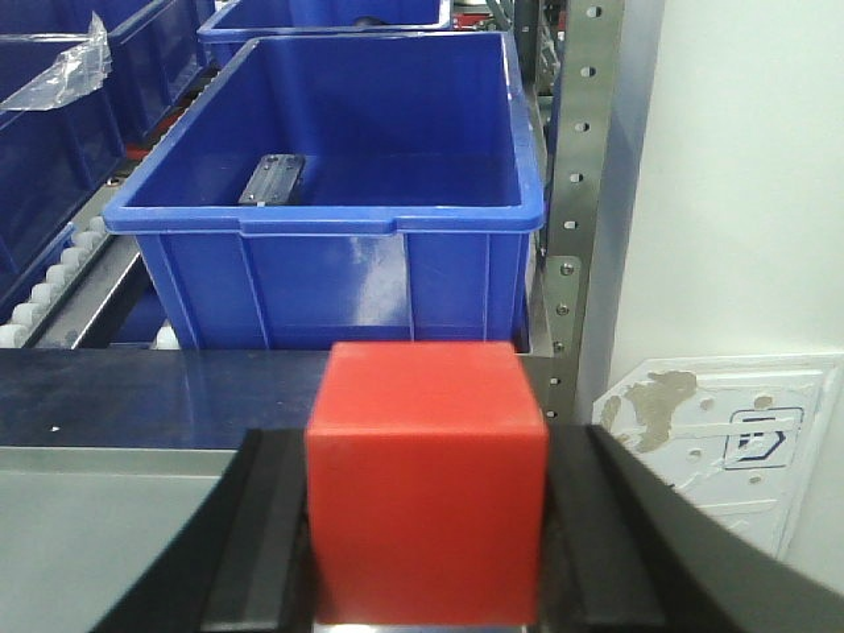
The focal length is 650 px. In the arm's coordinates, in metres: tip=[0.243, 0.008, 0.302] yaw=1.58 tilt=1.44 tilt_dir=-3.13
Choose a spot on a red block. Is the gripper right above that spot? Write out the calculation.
Red block: pixel (429, 435)
Where the gripper would land: (421, 458)
Offset right in the image ~ 0.003 m
Offset up in the image ~ -0.020 m, ignoring height (the point only appears above the landing spot because of the viewpoint)
Image right, in the arm's axes = (cos(yaw), sin(yaw)) = (cos(1.58), sin(1.58)) = (-0.009, 1.000)
Image up, in the arm's axes = (-sin(yaw), cos(yaw)) = (-1.000, -0.009)
Move = offset right * image right + offset up * image up = 0.003 * (-0.009, 1.000) + (-0.020) * (-1.000, -0.009) = (0.020, 0.003) m
Goal = tip + move = (0.243, 0.008) + (0.020, 0.003) = (0.263, 0.011) m
Distance to move = sqrt(0.020**2 + 0.003**2) = 0.02022 m
Lined up (within 0.02 m)? 0.02022 >= 0.02, so no
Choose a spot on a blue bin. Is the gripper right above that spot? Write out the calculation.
Blue bin: pixel (402, 238)
Where the gripper would land: (421, 458)
Offset right in the image ~ -0.017 m
Offset up in the image ~ 0.366 m
Image right, in the arm's axes = (cos(yaw), sin(yaw)) = (cos(1.58), sin(1.58)) = (-0.009, 1.000)
Image up, in the arm's axes = (-sin(yaw), cos(yaw)) = (-1.000, -0.009)
Move = offset right * image right + offset up * image up = -0.017 * (-0.009, 1.000) + 0.366 * (-1.000, -0.009) = (-0.366, -0.020) m
Goal = tip + move = (0.243, 0.008) + (-0.366, -0.020) = (-0.123, -0.012) m
Distance to move = sqrt((-0.366)**2 + (-0.020)**2) = 0.367 m
Lined up (within 0.02 m)? 0.367 >= 0.02, so no
